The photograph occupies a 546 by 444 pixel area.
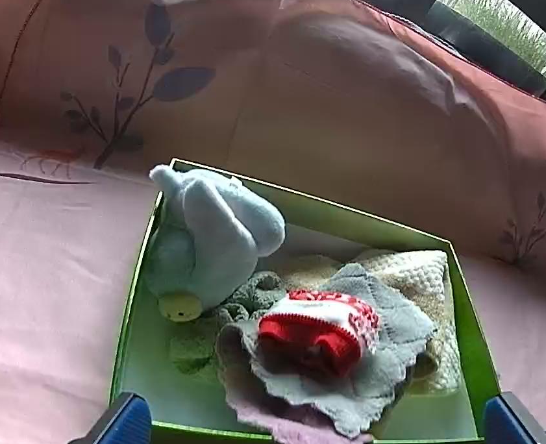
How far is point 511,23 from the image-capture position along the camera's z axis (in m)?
1.023

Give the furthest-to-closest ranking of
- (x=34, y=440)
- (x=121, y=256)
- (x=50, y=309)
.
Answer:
(x=121, y=256) > (x=50, y=309) > (x=34, y=440)

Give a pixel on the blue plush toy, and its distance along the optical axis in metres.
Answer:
(210, 242), 0.237 metres

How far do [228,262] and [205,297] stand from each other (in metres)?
0.030

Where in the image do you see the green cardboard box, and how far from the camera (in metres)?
(476, 326), 0.294 metres

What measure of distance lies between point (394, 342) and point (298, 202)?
0.140 meters

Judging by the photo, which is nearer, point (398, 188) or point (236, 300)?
point (236, 300)

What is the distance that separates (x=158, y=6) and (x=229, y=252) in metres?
0.286

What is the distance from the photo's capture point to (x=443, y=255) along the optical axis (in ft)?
1.060

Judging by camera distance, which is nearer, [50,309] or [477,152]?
[50,309]

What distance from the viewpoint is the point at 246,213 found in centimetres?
25.1

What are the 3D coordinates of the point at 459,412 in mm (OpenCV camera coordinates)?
(146, 149, 264)

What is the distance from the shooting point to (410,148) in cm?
46.0

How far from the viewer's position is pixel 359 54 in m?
0.420

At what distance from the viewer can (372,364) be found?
22.9 cm

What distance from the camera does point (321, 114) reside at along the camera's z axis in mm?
432

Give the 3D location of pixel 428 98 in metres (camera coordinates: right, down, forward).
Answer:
(0.183, -0.156, 0.445)

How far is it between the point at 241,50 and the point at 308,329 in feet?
0.980

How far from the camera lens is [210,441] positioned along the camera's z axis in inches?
6.96
